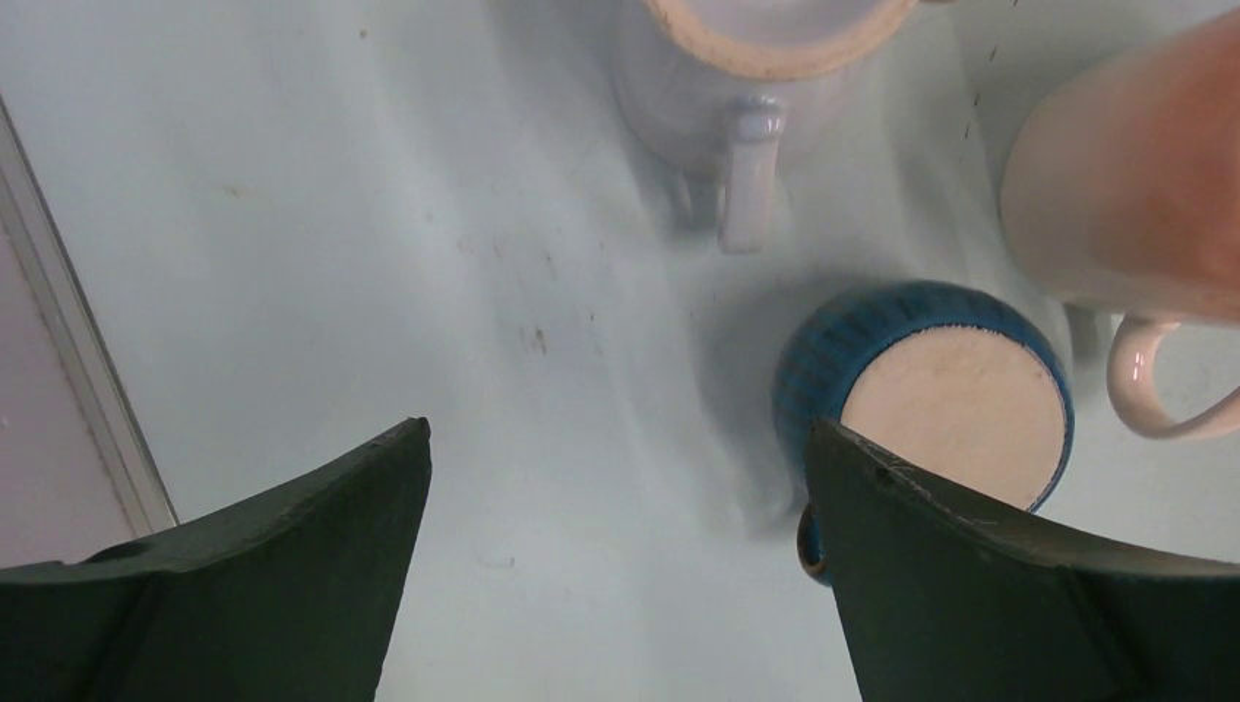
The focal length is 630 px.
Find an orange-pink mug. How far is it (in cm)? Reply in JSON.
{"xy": [1141, 176], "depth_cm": 15.9}
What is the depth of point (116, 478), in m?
0.27
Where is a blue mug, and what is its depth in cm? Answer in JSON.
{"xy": [878, 344], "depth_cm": 17.5}
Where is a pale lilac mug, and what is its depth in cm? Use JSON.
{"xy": [731, 103], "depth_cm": 15.8}
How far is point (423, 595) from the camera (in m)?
0.26
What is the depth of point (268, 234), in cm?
24.0
